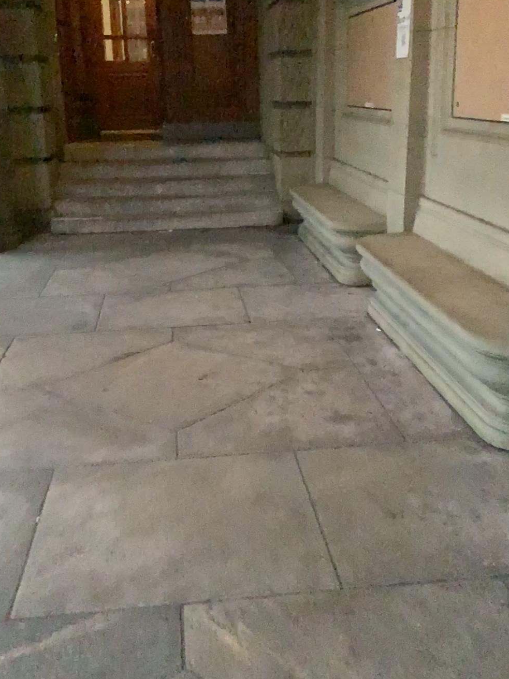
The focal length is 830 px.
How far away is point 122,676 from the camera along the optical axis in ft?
7.07

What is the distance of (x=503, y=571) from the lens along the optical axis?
2551 mm

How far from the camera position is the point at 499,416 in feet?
11.1

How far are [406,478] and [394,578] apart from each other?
0.70 m

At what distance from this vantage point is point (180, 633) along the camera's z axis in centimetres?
232

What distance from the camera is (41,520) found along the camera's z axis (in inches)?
116

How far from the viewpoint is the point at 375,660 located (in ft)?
7.18

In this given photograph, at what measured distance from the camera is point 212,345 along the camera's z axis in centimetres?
479

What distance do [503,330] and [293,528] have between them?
1247 mm

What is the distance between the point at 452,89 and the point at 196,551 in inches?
131

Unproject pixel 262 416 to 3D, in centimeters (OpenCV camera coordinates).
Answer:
(4, 35, 381)

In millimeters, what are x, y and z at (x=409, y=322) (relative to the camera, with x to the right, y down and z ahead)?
(833, -90, 4415)

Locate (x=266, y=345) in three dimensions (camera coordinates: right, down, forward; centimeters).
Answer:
(7, 4, 477)

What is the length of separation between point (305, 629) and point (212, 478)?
0.99 meters

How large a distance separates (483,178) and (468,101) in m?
0.51

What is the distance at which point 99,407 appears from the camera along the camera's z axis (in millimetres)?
3942

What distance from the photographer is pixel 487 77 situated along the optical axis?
4.30 m
